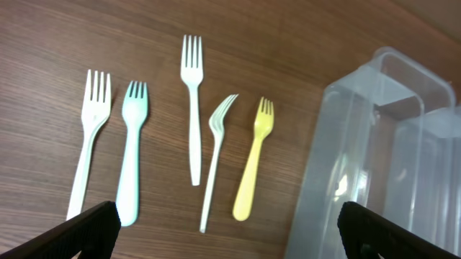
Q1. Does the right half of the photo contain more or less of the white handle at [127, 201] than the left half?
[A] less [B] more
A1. A

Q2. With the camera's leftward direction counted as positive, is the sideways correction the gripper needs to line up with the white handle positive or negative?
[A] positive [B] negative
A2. A

